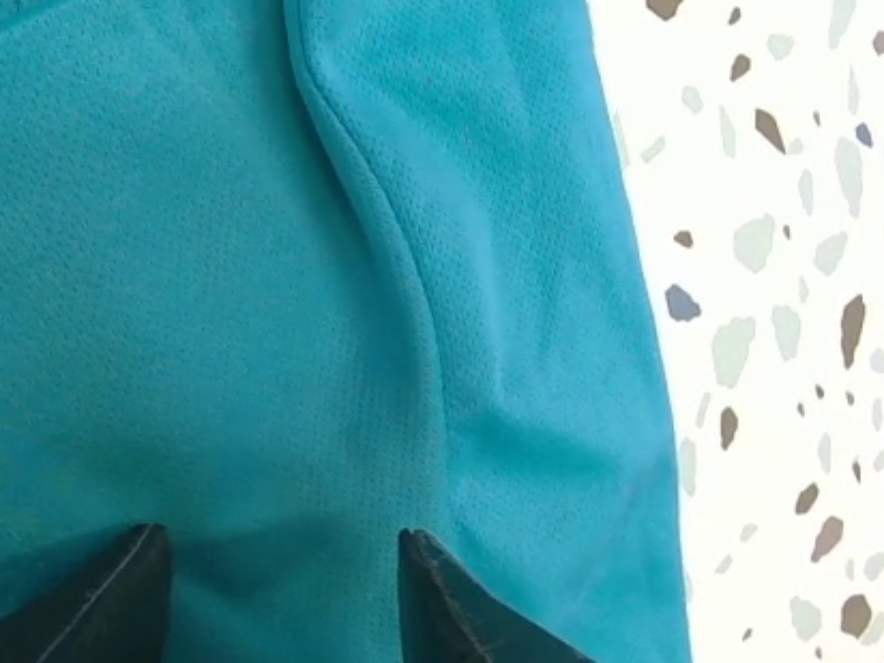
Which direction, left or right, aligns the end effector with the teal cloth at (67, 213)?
left
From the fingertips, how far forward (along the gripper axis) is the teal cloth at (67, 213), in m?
0.026
